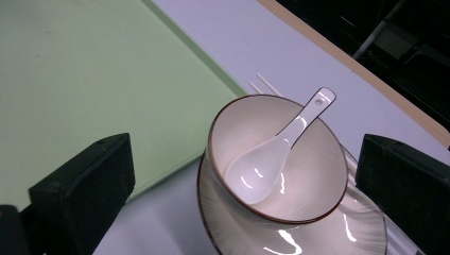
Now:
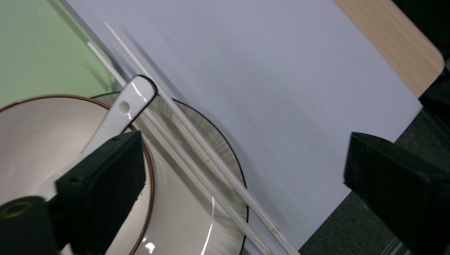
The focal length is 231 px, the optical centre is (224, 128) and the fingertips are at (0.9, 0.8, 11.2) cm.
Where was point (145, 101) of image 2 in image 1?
[330, 100]
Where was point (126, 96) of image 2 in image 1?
[319, 96]
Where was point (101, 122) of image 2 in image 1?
[298, 113]
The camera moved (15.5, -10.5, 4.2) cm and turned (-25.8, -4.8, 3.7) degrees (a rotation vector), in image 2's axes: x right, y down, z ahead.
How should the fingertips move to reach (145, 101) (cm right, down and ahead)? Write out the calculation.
Same point in image 1: (330, 100)
Lens distortion: small
Without the rotation = (330, 100) rotated by (25.8, 4.8, -3.7) degrees = (372, -35)
Disparity in x = 372 − 145 = 227 px
Pixels from centre = 372 − 224 = 148 px
Depth = (focal length × move right − pixels from centre × move ahead) / disparity = (231 × 15.5 − 148 × 4.2) / 227 = (3580.5 − 621.6) / 227 = 2958.9 / 227 = 13.0 cm
Right of the camera = (x − centre x) × depth / focal length = (145 − 224) × 13.0 / 231 = -4.4 cm
Down from the camera = (y − centre y) × depth / focal length = (101 − 128) × 13.0 / 231 = -1.5 cm
From the fingertips = (right, down, depth) − fingertips = (-4.4, -1.5, 13.0) − (0.9, 0.8, 11.2) = (-5.3, -2.3, 1.8) cm
Would closing now pinch that exact spot? no
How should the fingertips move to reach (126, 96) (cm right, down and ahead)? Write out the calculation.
Same point in image 1: (319, 96)
Lens distortion: small
Without the rotation = (319, 96) rotated by (25.8, 4.8, -3.7) degrees = (358, -40)
Disparity in x = 358 − 126 = 232 px
Pixels from centre = 358 − 224 = 134 px
Depth = (focal length × move right − pixels from centre × move ahead) / disparity = (231 × 15.5 − 134 × 4.2) / 232 = (3580.5 − 562.8) / 232 = 3017.7 / 232 = 13.0 cm
Right of the camera = (x − centre x) × depth / focal length = (126 − 224) × 13.0 / 231 = -5.5 cm
Down from the camera = (y − centre y) × depth / focal length = (96 − 128) × 13.0 / 231 = -1.8 cm
From the fingertips = (right, down, depth) − fingertips = (-5.5, -1.8, 13.0) − (0.9, 0.8, 11.2) = (-6.4, -2.6, 1.8) cm
Would closing now pinch that exact spot? no
